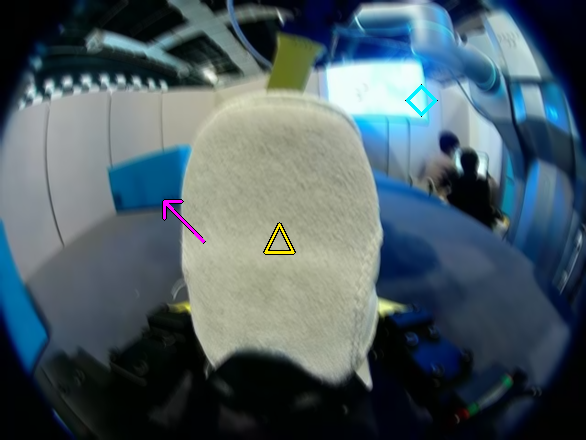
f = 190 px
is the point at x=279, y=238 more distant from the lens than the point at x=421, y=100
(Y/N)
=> N.
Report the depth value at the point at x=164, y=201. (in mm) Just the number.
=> 405
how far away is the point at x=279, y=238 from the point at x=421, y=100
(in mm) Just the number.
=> 2033
